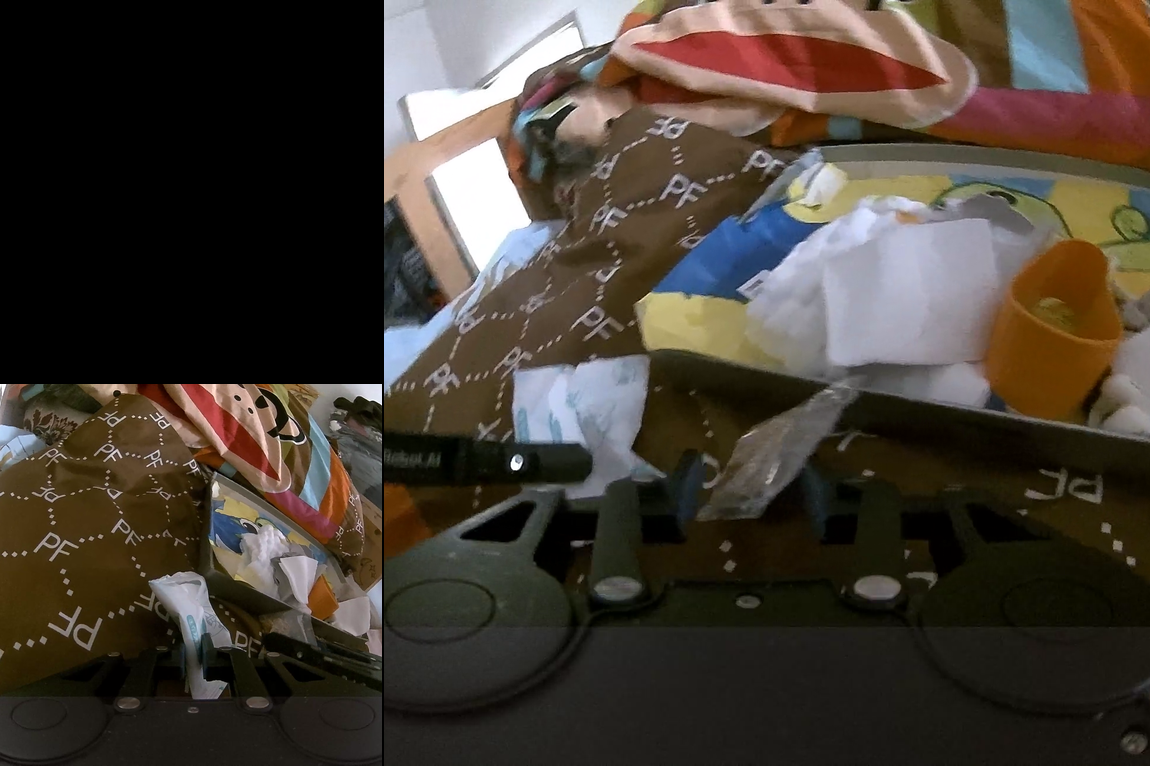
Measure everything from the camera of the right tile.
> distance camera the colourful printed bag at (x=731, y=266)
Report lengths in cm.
around 29.3 centimetres
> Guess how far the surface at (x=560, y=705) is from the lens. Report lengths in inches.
around 1.4 inches
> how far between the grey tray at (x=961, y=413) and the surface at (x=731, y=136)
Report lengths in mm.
around 371 millimetres
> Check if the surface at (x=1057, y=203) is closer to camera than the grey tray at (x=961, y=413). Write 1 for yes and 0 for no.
0
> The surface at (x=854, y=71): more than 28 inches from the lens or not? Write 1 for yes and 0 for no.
0
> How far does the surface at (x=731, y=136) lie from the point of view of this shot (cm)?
around 39.5 centimetres
